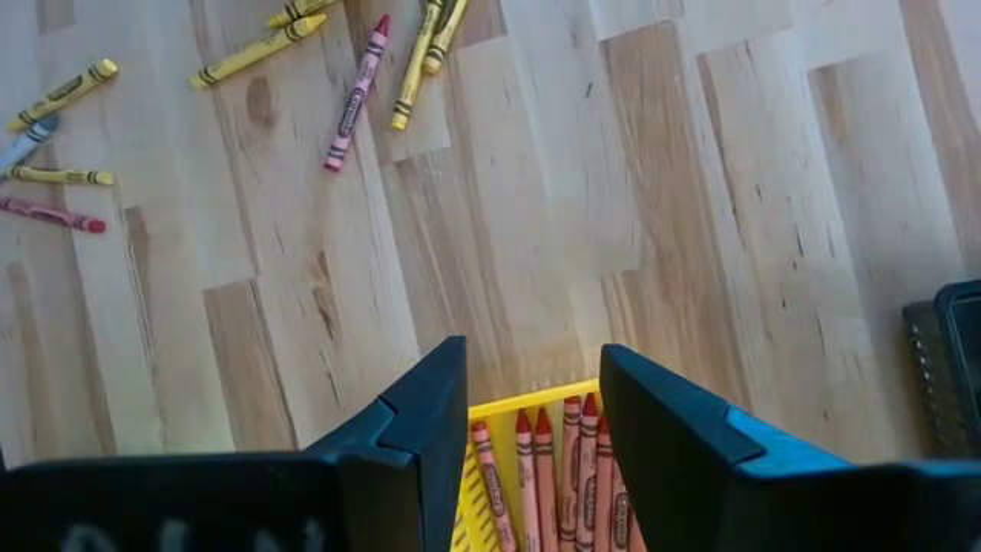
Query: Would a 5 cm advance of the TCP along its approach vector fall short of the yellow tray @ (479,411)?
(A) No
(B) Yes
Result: (B) Yes
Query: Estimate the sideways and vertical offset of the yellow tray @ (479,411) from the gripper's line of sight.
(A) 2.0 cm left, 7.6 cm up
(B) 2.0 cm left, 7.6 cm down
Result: (B) 2.0 cm left, 7.6 cm down
